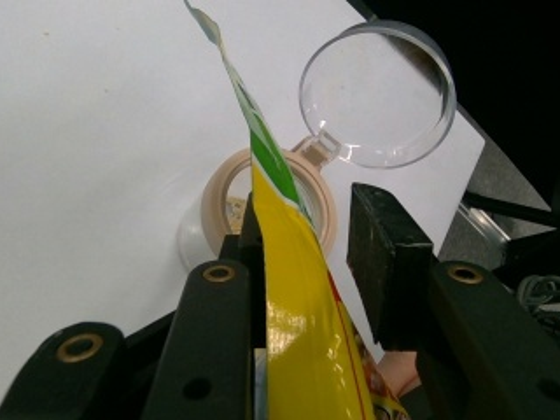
Which one is less deep in the scene, pixel (44, 172) or pixel (301, 301)? Format: JSON
=> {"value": "pixel (301, 301)"}
What distance is pixel (315, 184) from the camera at? I need it in meters. Format: JSON
=> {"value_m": 0.232}
Give the depth of pixel (105, 207) relative to the camera. I need it in meters. Format: JSON
=> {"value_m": 0.263}
Tell me the distance from the viewpoint to pixel (321, 205). I need it in meters. Format: JSON
=> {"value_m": 0.231}
Is the camera more than 0.1 m away from pixel (53, 30)? Format: JSON
=> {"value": true}
